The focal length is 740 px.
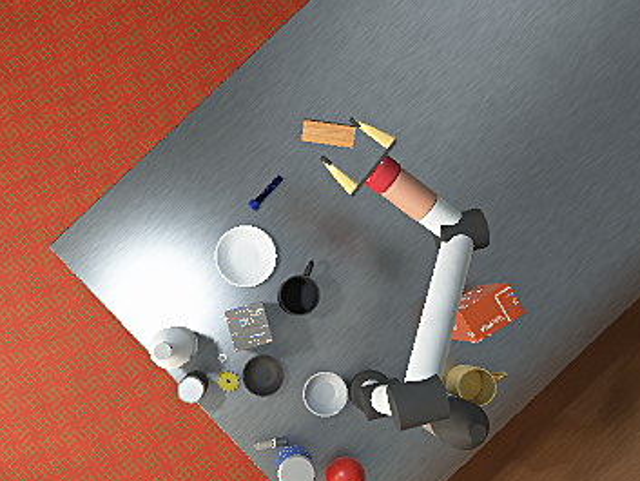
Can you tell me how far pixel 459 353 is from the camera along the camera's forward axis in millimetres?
1569

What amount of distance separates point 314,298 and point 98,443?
1020 mm

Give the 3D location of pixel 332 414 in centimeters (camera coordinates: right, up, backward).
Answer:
(2.7, -35.6, -149.8)

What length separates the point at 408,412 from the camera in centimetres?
102.8

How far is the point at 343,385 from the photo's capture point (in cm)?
151.1

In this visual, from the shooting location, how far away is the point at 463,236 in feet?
3.985

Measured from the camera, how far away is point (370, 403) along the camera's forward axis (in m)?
1.355

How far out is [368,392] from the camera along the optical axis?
1364 millimetres

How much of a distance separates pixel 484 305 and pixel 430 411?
1.362 ft

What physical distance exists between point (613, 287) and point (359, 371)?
0.563 metres

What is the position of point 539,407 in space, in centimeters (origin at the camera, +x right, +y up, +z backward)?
(53.9, -41.3, -184.3)

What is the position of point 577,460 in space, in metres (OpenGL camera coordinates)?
(0.511, -0.437, -1.482)

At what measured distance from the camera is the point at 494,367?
1572 millimetres

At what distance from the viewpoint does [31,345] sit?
215.2 cm

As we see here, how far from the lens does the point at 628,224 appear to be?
5.341 feet
